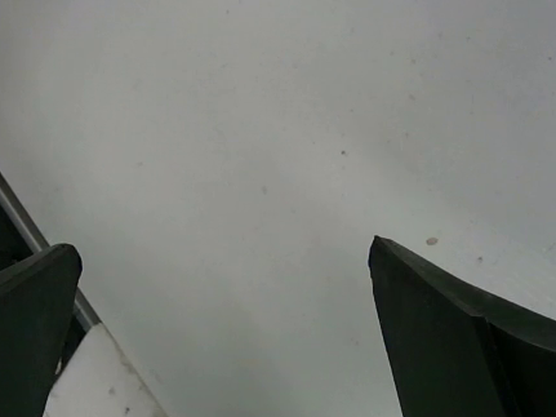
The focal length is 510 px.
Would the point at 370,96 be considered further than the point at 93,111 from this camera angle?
No

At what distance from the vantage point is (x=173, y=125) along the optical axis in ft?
1.202

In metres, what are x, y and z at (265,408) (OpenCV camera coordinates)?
(-0.008, 0.120, 0.312)

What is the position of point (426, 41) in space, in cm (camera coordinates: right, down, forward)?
(8.0, -9.1, 27.9)

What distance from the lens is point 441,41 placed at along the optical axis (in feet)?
0.903

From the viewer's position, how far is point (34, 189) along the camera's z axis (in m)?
0.444

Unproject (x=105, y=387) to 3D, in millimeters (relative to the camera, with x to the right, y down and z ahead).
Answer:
(-129, 134, 377)

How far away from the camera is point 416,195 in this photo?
277mm

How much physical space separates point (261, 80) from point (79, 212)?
0.194 metres

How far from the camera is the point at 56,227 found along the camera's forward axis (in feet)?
1.390

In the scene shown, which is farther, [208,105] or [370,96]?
[208,105]

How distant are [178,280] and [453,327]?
0.913ft

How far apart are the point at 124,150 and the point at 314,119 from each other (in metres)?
0.162

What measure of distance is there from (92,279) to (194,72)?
180 millimetres

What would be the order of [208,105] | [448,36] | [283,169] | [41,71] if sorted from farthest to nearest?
[41,71], [208,105], [283,169], [448,36]

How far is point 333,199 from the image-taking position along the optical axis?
0.984ft

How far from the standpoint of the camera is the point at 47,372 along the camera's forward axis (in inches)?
4.84

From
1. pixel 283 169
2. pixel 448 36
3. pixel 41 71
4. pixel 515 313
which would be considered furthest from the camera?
pixel 41 71

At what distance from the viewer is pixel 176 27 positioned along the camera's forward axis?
1.222 feet

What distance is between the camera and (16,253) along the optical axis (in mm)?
440

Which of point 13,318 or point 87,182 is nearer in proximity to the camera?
point 13,318

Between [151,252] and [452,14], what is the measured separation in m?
0.247

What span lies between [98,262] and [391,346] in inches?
12.24
